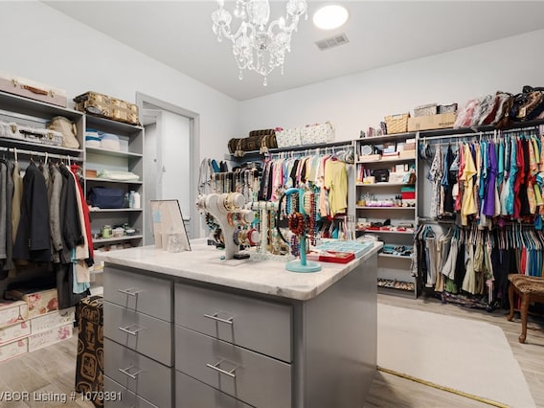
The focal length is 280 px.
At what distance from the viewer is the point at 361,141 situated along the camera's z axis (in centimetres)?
393

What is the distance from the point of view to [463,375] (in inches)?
76.7

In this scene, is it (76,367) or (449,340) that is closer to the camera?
(76,367)

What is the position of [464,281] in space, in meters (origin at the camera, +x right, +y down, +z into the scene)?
(2.21, 0.88, 3.16)

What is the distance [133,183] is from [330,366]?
3147 millimetres

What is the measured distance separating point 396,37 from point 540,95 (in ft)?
5.27

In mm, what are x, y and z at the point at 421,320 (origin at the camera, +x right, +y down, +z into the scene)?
(1560, 1207, 2882)

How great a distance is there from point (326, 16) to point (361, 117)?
1673 mm

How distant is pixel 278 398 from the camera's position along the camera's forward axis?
38.5 inches

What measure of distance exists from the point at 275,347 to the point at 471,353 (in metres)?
2.15

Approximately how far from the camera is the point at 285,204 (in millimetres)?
1438

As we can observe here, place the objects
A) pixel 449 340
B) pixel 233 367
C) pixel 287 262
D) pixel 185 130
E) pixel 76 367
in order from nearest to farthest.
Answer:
pixel 233 367 → pixel 287 262 → pixel 76 367 → pixel 449 340 → pixel 185 130

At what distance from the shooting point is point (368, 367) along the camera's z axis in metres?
1.73

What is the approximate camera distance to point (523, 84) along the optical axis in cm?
317

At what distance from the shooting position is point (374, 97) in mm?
4063

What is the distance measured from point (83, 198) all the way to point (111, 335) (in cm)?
168

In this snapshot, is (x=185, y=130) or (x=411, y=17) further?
(x=185, y=130)

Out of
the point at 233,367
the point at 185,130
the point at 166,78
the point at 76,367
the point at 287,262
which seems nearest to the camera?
the point at 233,367

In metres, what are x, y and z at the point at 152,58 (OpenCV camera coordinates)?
(-1.59, -1.94, 3.82)

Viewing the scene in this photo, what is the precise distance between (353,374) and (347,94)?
388 centimetres

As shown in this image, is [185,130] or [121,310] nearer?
[121,310]

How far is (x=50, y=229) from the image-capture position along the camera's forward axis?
96.3 inches

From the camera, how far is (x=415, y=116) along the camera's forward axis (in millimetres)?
3569
